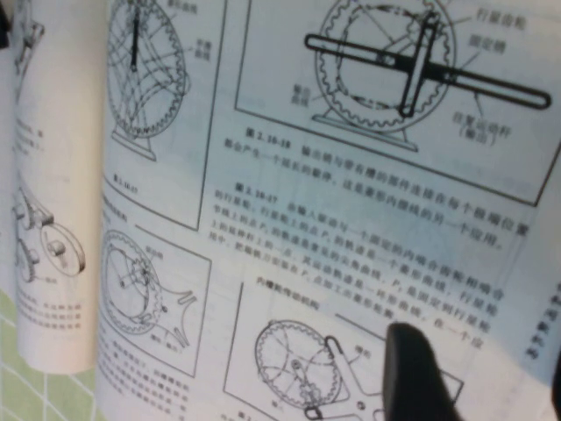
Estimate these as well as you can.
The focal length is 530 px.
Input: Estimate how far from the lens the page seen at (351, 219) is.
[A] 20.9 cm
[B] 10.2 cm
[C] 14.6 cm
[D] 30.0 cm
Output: [C] 14.6 cm
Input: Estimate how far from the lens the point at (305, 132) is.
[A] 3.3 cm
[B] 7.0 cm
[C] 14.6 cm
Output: [C] 14.6 cm
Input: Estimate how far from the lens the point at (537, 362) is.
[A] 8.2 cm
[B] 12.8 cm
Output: [B] 12.8 cm
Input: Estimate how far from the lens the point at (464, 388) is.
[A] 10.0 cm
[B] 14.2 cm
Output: [B] 14.2 cm
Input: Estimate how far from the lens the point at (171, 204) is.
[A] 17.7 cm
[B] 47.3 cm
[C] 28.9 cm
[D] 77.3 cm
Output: [A] 17.7 cm
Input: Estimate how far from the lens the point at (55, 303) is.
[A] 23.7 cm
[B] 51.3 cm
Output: [A] 23.7 cm
